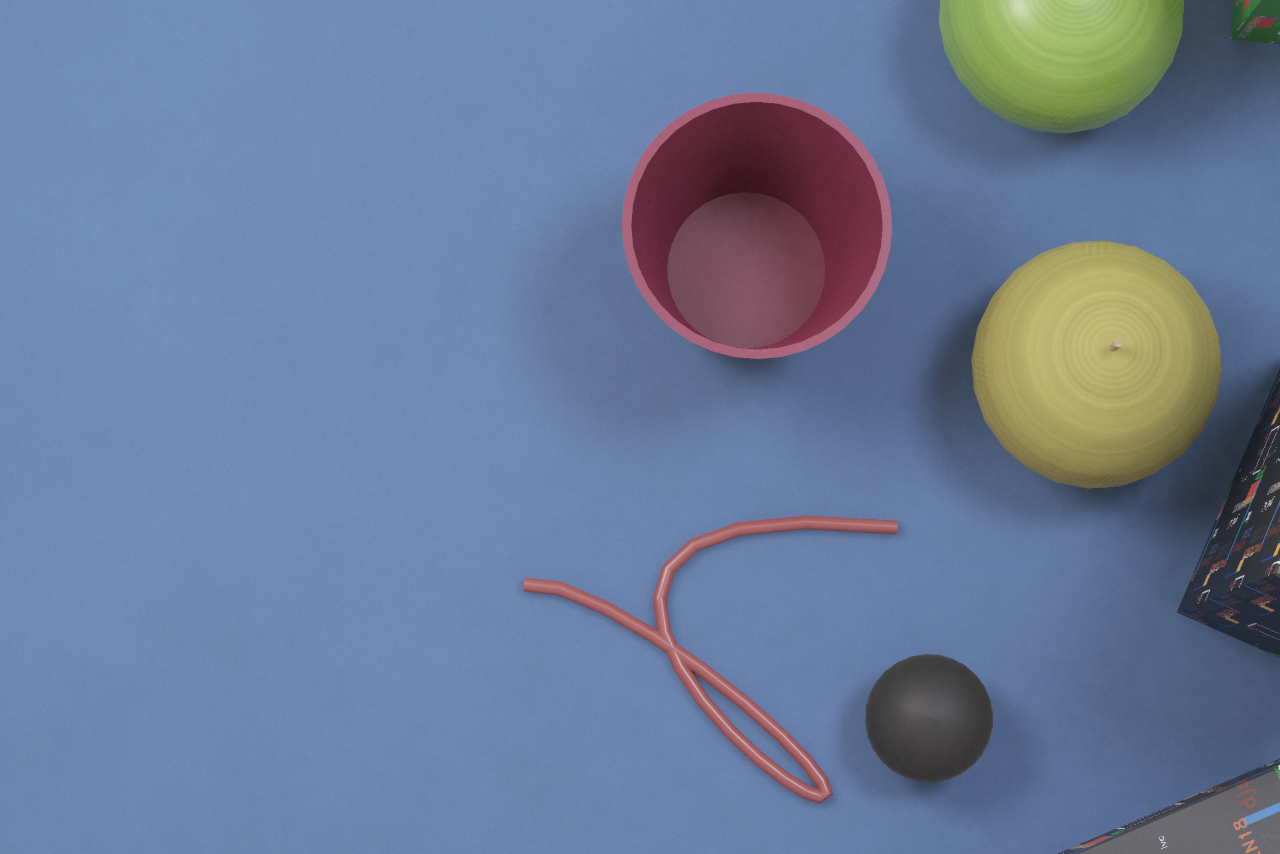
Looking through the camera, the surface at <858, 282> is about 1083 mm away.
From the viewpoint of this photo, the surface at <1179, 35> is 1118 mm away.
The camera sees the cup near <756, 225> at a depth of 1152 mm.
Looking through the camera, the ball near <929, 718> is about 1093 mm away.
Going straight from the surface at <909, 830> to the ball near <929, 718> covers 56 mm.
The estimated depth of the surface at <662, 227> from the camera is 1126 mm.
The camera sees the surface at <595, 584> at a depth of 1140 mm.
